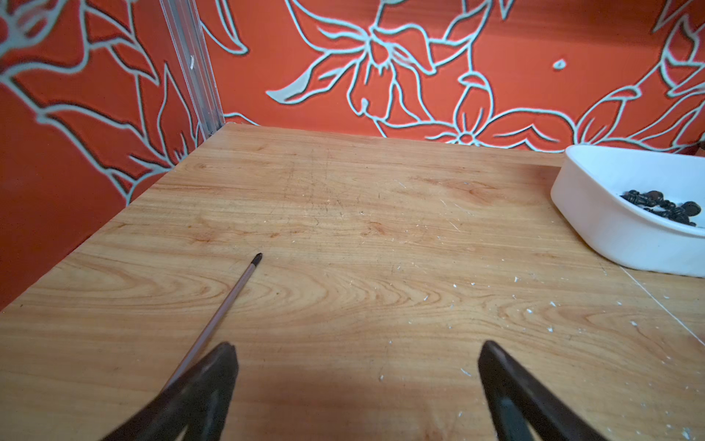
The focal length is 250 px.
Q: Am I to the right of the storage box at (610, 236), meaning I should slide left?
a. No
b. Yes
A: a
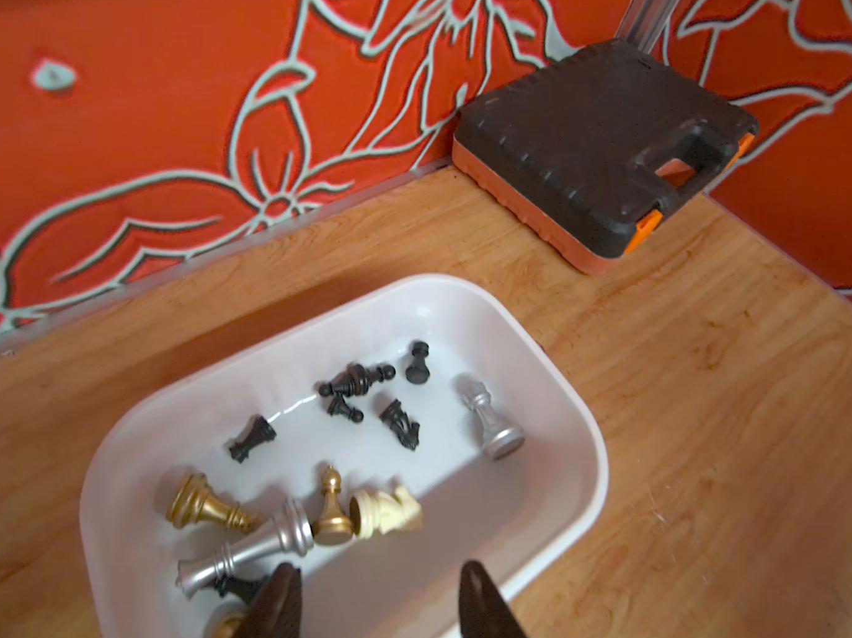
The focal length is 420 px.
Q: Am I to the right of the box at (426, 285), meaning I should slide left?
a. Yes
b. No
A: b
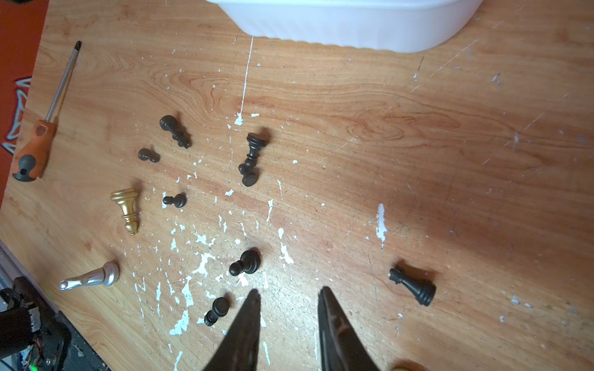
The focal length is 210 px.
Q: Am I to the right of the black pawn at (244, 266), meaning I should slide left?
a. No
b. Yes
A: b
